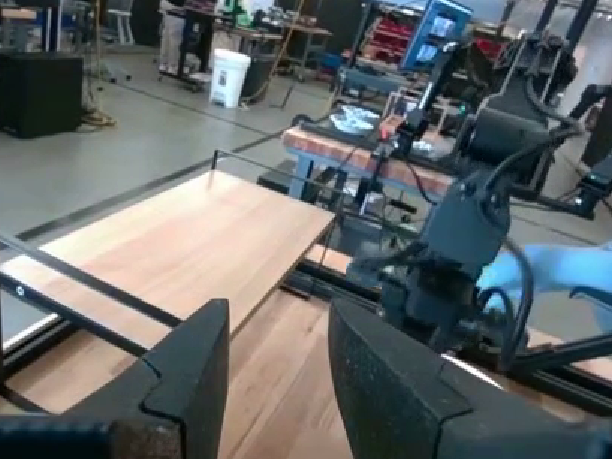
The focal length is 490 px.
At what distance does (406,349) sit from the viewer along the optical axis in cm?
8.2

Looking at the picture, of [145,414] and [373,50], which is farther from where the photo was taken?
[373,50]

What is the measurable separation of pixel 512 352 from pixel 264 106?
550.0cm

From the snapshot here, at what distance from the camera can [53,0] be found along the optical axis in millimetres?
4003

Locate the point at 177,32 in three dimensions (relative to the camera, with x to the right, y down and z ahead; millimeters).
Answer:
(-1505, -2304, 5519)

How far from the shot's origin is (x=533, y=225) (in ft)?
11.873

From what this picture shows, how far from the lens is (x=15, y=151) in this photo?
10.479 feet

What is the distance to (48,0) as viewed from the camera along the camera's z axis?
13.008 feet

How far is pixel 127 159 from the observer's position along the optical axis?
3.643 meters

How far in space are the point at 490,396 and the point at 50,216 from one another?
2.843 m

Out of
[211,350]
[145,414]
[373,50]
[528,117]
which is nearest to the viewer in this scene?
[145,414]

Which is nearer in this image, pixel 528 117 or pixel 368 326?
pixel 368 326

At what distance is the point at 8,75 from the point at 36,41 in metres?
0.945

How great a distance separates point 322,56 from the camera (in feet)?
17.354

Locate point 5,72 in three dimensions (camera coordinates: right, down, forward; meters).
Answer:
(-2.243, -1.180, 3.353)

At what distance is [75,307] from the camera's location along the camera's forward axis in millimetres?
354

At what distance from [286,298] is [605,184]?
1.402 m

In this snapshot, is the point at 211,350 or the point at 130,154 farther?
the point at 130,154

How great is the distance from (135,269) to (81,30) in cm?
509.9

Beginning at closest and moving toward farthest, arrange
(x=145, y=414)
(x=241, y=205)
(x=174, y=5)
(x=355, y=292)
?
(x=145, y=414)
(x=241, y=205)
(x=355, y=292)
(x=174, y=5)

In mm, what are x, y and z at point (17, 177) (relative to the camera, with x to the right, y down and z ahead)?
(-1819, -333, 2839)

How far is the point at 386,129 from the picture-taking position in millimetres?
2219

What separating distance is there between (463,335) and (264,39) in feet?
17.161
